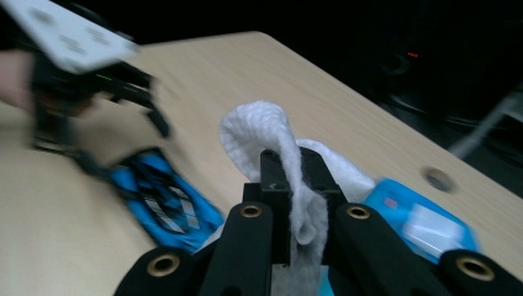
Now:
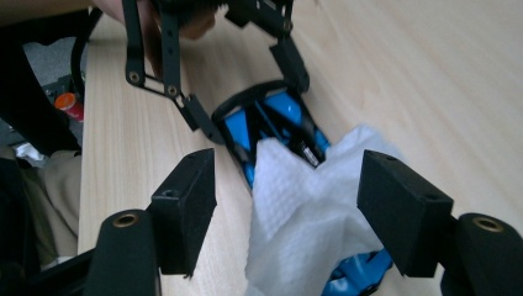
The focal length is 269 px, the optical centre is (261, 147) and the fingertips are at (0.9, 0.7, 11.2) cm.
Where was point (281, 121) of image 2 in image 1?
[154, 170]
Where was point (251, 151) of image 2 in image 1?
[133, 190]
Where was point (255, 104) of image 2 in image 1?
[133, 163]
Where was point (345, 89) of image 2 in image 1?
[197, 151]
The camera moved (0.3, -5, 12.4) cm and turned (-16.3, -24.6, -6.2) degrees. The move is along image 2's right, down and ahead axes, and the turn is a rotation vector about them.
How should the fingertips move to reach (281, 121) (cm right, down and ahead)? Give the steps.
In image 1: (154, 170)
Lens distortion: small
Corrected for the turn = (154, 170) rotated by (16.3, 24.6, 6.2) degrees = (277, 88)
Disparity in y = 88 - 121 = -33 px
Pixels from centre = 88 - 147 = -59 px
Depth = (focal length * move down - pixels from centre * move ahead) / disparity = (269 * (-5) - (-59) * 12.4) / (-33) = (-1345 - (-731.6)) / (-33) = -613.4 / (-33) = 18.6 cm
Right of the camera = (x - centre x) * depth / focal length = (281 - 261) * 18.6 / 269 = 1.4 cm
Down from the camera = (y - centre y) * depth / focal length = (121 - 147) * 18.6 / 269 = -1.8 cm
From the fingertips = (right, down, depth) - fingertips = (1.4, -1.8, 18.6) - (0.9, 0.7, 11.2) = (0.5, -2.5, 7.4) cm
Would the fingertips close on that exact spot? no
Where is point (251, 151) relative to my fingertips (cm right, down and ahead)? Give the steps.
In image 1: (133, 190)
Lens distortion: small
Corrected for the turn = (133, 190) rotated by (16.3, 24.6, 6.2) degrees = (258, 105)
Disparity in y = 105 - 151 = -46 px
Pixels from centre = 105 - 147 = -42 px
Depth = (focal length * move down - pixels from centre * move ahead) / disparity = (269 * (-5) - (-42) * 12.4) / (-46) = (-1345 - (-520.8)) / (-46) = -824.2 / (-46) = 17.9 cm
Right of the camera = (x - centre x) * depth / focal length = (251 - 261) * 17.9 / 269 = -0.7 cm
Down from the camera = (y - centre y) * depth / focal length = (151 - 147) * 17.9 / 269 = 0.3 cm
From the fingertips = (right, down, depth) - fingertips = (-0.7, 0.3, 17.9) - (0.9, 0.7, 11.2) = (-1.6, -0.4, 6.7) cm
Would the fingertips close on that exact spot? no
